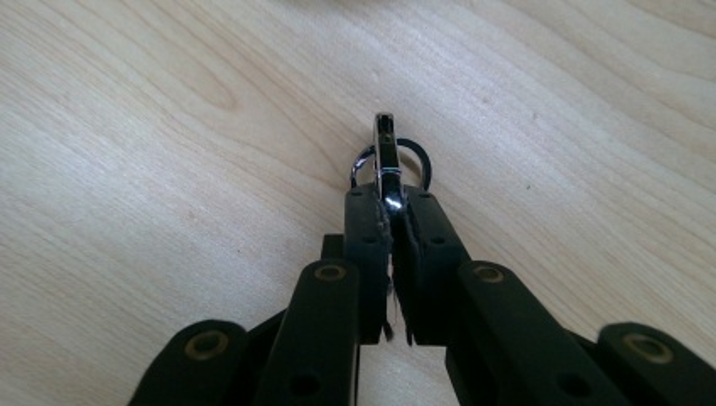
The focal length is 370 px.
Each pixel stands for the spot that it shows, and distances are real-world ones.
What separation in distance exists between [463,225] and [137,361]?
0.128 metres

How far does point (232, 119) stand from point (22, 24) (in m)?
0.072

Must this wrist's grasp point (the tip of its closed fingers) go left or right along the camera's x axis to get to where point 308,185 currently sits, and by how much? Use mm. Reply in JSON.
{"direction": "left", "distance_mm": 26}

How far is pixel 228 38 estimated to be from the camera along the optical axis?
0.408 feet

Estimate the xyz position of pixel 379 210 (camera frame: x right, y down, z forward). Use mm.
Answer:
(5, 2, 92)

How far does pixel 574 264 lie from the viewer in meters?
0.144

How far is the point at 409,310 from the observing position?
0.275 feet

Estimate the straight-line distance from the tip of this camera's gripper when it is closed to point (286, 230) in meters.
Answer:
0.040

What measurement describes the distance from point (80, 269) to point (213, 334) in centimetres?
9.6

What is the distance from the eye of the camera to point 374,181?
134mm

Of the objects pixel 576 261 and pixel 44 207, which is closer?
pixel 44 207

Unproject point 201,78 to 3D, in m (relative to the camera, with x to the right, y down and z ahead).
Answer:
(-0.053, -0.042, 0.125)

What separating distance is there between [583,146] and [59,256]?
193 mm

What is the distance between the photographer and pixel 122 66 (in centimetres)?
12.2

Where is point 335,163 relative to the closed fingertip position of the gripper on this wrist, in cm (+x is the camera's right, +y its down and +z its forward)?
(-1.7, -2.1, 1.9)

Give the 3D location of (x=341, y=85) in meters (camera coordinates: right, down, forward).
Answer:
(-0.005, -0.041, 0.129)

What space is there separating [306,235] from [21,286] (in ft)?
0.322

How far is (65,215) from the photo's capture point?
124mm

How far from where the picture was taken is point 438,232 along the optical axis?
0.266ft

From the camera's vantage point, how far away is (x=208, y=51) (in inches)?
4.89

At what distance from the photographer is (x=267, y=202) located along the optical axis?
5.14 inches

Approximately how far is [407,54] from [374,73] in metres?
0.014

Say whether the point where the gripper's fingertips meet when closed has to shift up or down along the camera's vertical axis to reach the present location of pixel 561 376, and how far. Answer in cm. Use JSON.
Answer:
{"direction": "down", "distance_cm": 1.7}
